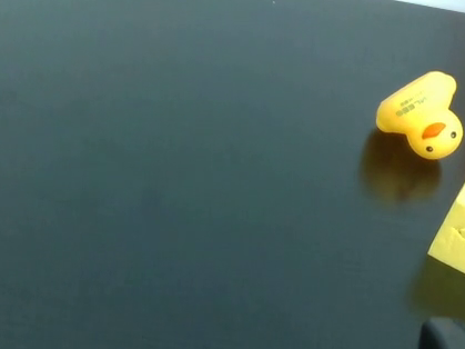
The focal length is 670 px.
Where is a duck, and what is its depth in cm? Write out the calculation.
Position in the image: (416, 111)
Edges: (405, 85), (447, 155)
Size in the image = sqrt((447 - 405)^2 + (155 - 85)^2) = 82 px
Physical size: about 4.9 cm
Depth = focal length * physical size / size in the image = 670 * 4.9 / 82 = 40.0 cm
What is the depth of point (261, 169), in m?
0.366
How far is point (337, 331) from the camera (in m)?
0.289
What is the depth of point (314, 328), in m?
0.288
